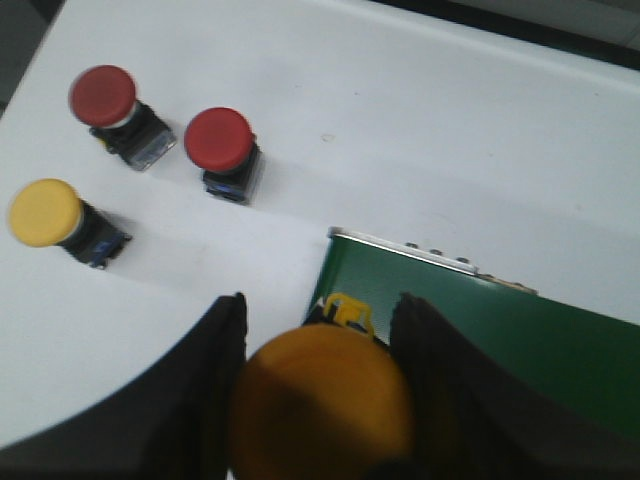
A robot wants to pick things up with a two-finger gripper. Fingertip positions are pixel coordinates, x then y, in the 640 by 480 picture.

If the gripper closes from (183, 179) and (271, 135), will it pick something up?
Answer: Yes

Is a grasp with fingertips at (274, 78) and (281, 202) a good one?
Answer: No

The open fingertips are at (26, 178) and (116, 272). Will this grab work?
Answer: Yes

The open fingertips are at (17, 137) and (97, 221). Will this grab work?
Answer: No

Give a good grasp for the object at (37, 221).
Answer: [[42, 270], [96, 180]]

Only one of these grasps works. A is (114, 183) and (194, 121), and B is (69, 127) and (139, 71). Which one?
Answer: B

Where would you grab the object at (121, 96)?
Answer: [[83, 148], [160, 86]]

